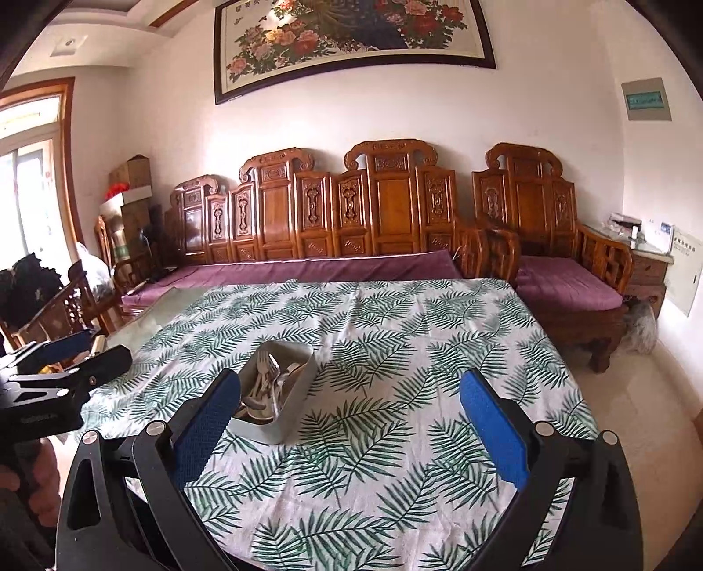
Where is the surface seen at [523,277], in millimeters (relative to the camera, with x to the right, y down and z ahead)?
(741, -80, 982)

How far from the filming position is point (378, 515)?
0.255 metres

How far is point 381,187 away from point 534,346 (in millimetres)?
1174

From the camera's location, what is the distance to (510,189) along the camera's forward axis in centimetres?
123.6

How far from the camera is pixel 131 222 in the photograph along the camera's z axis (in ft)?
4.935

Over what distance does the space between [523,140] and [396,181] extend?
0.849 meters

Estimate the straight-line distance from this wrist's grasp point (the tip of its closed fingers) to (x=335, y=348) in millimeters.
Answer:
468

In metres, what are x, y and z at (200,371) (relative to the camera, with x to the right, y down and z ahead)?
(-0.346, 0.173, 0.542)

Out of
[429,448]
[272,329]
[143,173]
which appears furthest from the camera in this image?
[143,173]

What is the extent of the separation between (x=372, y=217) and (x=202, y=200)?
1222 millimetres

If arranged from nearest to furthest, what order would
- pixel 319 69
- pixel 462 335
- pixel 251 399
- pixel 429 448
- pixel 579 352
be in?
pixel 429 448, pixel 251 399, pixel 462 335, pixel 579 352, pixel 319 69

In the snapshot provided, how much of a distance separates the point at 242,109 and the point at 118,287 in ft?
4.877

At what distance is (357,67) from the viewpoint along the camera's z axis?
117.2 centimetres

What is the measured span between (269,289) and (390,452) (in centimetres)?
71.3

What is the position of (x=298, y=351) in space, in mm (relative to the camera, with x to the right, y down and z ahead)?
(-104, 111, 534)

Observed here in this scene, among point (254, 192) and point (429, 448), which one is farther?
point (254, 192)

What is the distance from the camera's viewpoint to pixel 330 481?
310 millimetres

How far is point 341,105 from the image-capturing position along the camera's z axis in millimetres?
1298

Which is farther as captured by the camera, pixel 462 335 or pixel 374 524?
pixel 462 335

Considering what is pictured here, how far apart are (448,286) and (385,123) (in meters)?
1.078

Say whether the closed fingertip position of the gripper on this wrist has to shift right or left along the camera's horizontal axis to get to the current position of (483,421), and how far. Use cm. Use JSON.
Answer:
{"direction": "right", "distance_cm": 5.3}

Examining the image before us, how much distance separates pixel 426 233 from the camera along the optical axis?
1408 millimetres

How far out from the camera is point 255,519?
249 millimetres

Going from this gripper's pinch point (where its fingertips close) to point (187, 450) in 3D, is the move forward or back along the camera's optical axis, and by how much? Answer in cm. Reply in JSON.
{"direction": "back", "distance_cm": 6.4}

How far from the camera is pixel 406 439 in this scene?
1.185 ft

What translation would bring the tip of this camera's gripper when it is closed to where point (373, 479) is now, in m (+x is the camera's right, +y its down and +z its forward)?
(0.031, 0.212, 0.177)

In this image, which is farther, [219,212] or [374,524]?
[219,212]
